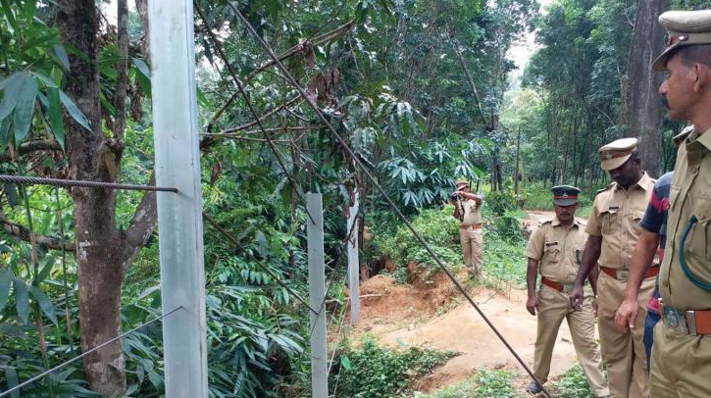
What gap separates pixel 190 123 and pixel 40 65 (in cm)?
54

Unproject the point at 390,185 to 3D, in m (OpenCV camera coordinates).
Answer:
(0.63, -0.23, 8.84)

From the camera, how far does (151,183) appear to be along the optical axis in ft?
6.96

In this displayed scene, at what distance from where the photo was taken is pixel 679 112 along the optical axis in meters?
1.60

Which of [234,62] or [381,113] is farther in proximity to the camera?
[234,62]

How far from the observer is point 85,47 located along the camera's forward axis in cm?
174

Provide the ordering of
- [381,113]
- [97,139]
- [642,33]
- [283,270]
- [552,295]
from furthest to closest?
[283,270] > [642,33] > [552,295] > [381,113] > [97,139]

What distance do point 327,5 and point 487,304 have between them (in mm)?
4100

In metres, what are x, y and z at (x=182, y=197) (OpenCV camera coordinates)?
(-0.38, 0.00, 1.11)

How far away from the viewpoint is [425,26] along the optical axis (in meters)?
9.68

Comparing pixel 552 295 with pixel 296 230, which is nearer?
pixel 552 295

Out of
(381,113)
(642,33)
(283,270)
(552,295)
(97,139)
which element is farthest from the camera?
(283,270)

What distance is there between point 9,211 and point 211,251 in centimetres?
186

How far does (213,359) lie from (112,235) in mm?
1749

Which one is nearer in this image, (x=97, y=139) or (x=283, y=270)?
(x=97, y=139)

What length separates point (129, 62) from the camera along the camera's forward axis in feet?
6.91

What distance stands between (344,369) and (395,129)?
3.24 meters

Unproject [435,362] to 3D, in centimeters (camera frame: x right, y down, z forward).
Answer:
(78, 158, 482)

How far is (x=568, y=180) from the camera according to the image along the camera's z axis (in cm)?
2177

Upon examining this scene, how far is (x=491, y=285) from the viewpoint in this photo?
21.9 feet

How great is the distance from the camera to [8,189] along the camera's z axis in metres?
1.93

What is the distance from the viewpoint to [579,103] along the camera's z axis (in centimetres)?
1800

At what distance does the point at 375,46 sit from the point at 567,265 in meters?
5.46
